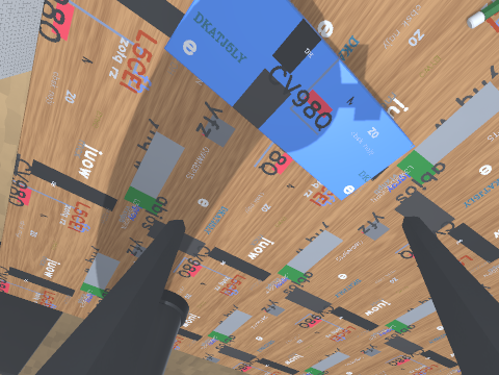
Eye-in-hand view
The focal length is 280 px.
the spot at pixel 469,28 less than 40 centimetres from the end effector fingertips Yes.
distance from fingertips to the box seen at 290,88? Roughly is fine. roughly 11 centimetres
Sideways move to line up with the spot at pixel 57,153, please. Roughly is fine. 24 centimetres to the left, approximately.
